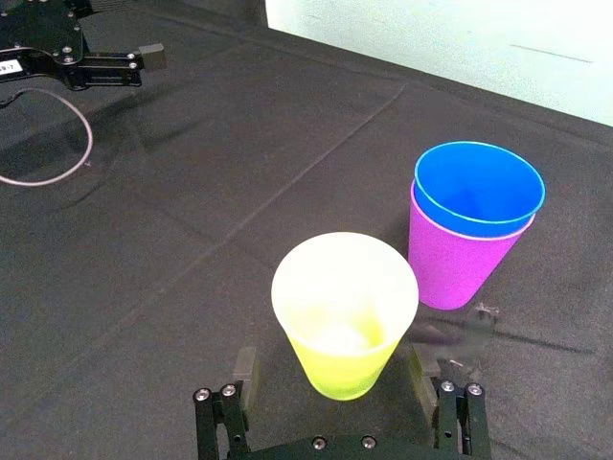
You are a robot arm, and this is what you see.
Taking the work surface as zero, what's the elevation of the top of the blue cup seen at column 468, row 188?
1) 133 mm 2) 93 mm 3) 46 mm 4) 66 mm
2

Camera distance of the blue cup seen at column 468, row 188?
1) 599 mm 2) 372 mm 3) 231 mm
3

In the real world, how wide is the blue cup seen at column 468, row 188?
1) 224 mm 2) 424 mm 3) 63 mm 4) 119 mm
3

